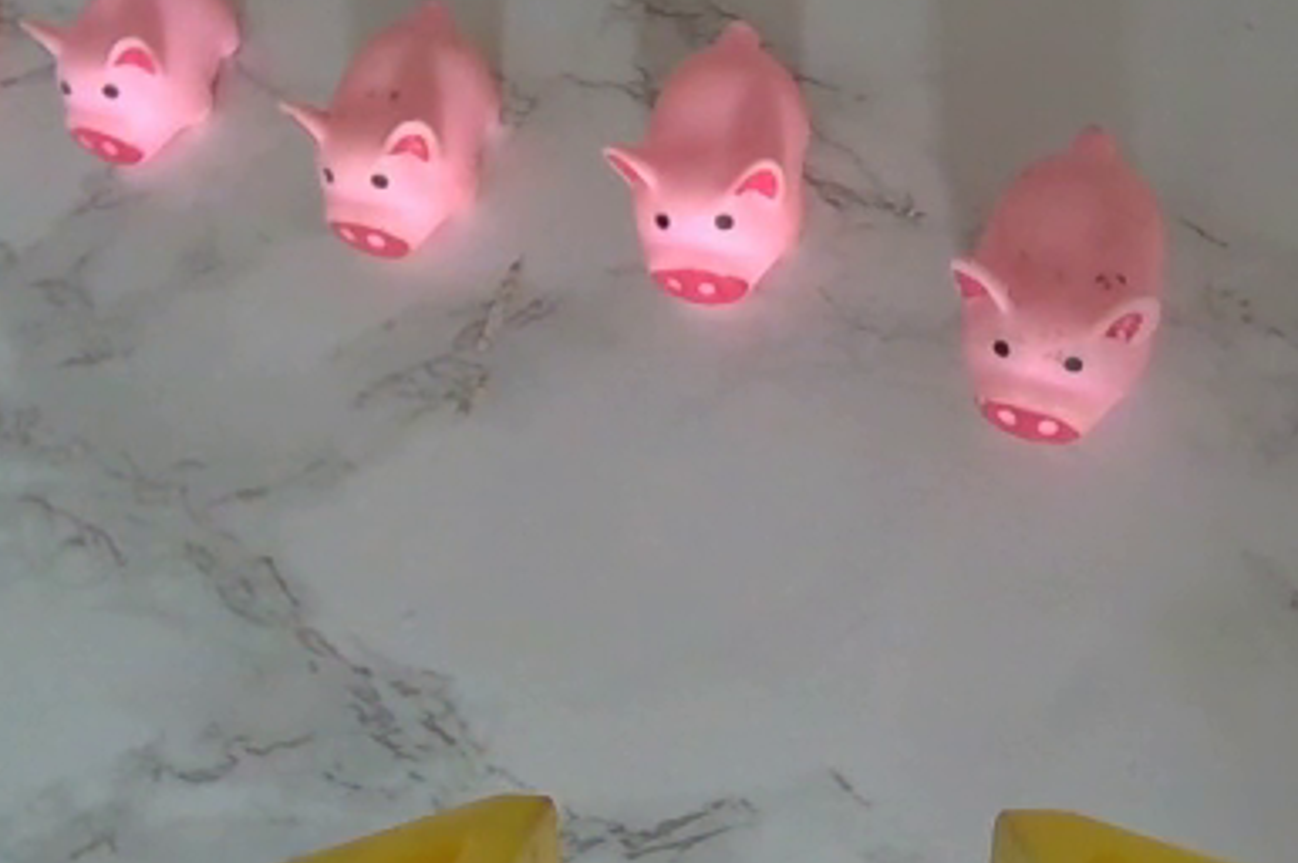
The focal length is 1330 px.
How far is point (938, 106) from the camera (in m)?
0.258
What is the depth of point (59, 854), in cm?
22.5
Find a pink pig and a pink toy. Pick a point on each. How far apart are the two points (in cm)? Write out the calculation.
Pink pig: at (716, 166), depth ≈ 23.1 cm
Pink toy: at (1060, 281), depth ≈ 20.6 cm
Offset across the image ≈ 5.9 cm
Depth offset = 23.1 - 20.6 = 2.5 cm
Straight-line distance = √(offset across the image² + depth offset²) = √(5.9² + 2.5²) = 6.4 cm
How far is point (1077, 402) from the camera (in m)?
0.208
